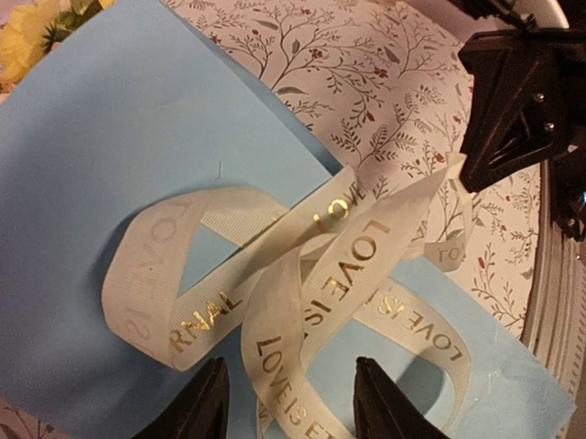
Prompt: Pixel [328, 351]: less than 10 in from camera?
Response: Yes

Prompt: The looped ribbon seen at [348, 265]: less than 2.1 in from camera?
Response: No

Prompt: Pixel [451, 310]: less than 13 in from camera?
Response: Yes

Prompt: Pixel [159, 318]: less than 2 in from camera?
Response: No

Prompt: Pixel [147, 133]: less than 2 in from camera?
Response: No

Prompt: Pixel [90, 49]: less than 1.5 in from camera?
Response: No

